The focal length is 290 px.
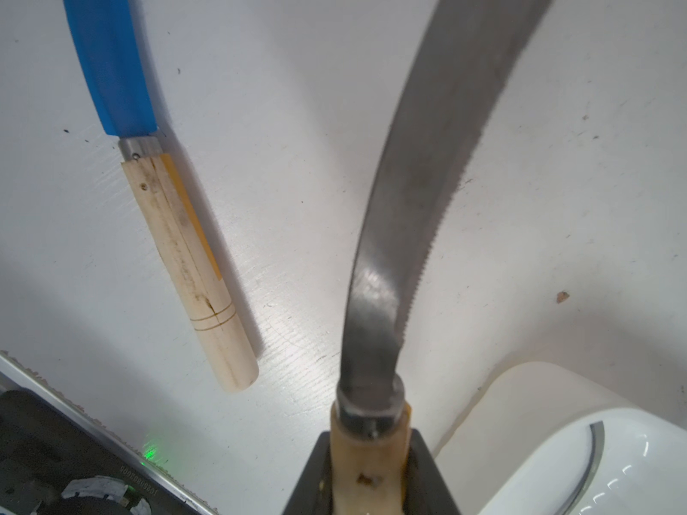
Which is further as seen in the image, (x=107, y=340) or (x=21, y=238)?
(x=107, y=340)

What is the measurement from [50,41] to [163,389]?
0.18m

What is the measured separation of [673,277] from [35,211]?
436 mm

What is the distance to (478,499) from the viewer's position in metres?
0.17

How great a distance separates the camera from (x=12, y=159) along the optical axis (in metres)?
0.15

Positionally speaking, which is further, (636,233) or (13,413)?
(636,233)

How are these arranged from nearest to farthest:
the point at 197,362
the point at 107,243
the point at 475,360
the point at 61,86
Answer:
the point at 61,86 < the point at 107,243 < the point at 197,362 < the point at 475,360

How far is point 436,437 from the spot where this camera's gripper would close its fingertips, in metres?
0.19

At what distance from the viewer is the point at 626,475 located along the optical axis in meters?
0.28

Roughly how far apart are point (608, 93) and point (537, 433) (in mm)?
200

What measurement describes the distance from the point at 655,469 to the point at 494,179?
0.34m

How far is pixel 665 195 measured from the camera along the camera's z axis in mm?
203

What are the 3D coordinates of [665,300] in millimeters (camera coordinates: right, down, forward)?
(268, 33, 230)

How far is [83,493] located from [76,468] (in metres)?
0.02

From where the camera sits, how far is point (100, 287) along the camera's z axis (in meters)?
0.17

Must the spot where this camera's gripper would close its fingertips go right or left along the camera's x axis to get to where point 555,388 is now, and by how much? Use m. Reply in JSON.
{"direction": "right", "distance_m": 0.138}

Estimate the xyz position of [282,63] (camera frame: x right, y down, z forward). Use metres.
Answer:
(-0.031, -0.093, 0.156)

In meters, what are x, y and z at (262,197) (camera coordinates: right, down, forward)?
(-0.046, -0.032, 0.172)

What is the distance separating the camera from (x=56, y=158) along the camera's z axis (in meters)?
0.16

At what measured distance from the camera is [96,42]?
136 millimetres

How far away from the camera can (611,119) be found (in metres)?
0.18

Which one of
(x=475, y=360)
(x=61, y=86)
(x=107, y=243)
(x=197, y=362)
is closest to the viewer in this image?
(x=61, y=86)

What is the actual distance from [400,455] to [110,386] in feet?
0.69

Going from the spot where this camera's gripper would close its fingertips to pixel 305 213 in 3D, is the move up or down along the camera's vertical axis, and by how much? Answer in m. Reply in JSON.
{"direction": "up", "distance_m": 0.080}

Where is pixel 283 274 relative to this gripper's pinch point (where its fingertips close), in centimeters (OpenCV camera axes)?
(-4.1, -4.5, 9.4)

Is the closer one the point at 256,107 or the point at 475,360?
the point at 256,107

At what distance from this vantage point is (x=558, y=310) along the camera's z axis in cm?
21.9
